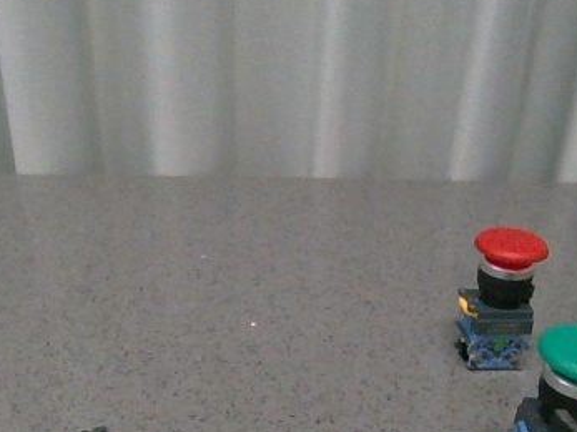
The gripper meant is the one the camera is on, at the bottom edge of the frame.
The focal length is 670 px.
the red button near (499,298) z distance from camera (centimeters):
36
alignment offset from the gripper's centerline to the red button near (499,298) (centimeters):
right by 12, down by 11
